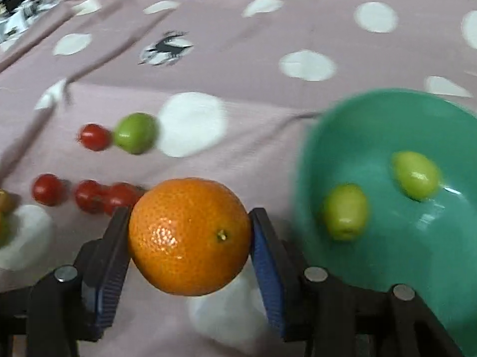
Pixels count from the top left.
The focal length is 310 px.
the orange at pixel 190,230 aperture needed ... 42 mm
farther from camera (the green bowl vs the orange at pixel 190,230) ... the green bowl
